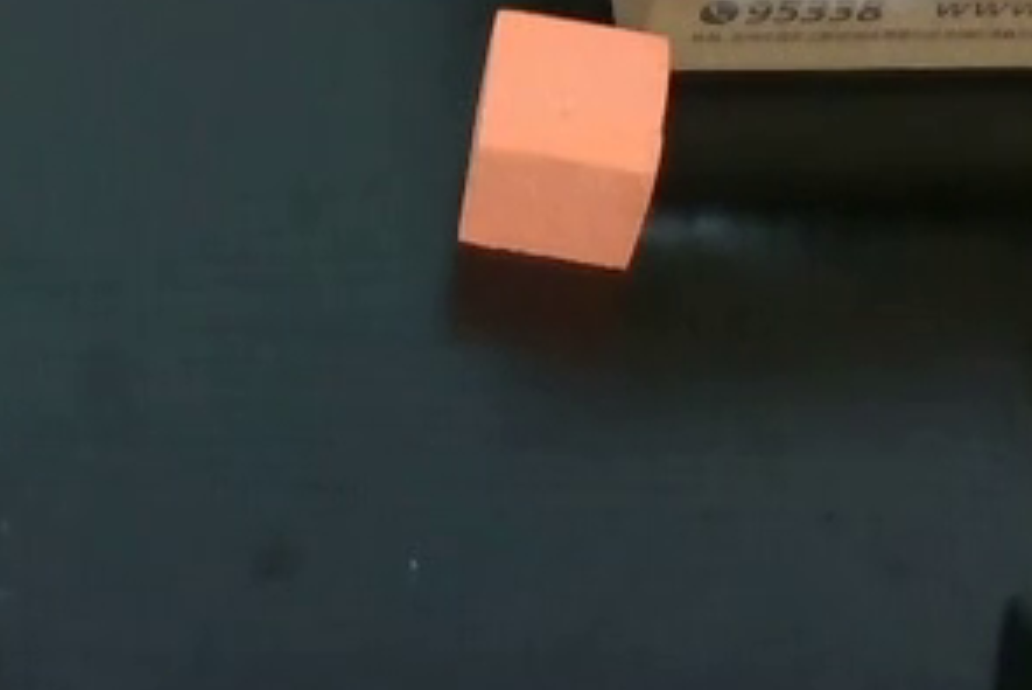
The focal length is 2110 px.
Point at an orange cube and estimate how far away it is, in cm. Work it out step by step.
Position in the image: (568, 138)
Edges: (548, 255), (586, 27)
Size in the image = √((586 - 548)² + (255 - 27)²) = 231 px
Physical size ≈ 4.8 cm
Distance = focal length × physical size / size in the image = 2110 × 4.8 / 231 = 43.8 cm
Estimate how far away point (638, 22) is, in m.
0.46
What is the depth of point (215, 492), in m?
0.41
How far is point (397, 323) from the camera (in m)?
0.43
